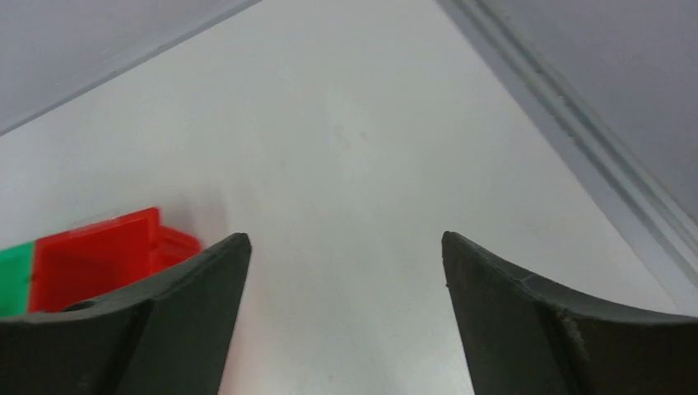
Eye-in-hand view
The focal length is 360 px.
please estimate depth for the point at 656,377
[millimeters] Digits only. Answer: 50
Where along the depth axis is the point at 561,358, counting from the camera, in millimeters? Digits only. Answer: 67
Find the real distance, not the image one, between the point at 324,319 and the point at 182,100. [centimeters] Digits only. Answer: 32.2
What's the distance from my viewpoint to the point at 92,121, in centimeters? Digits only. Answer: 46.1
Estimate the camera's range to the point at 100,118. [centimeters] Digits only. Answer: 46.0
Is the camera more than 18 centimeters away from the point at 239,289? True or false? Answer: false
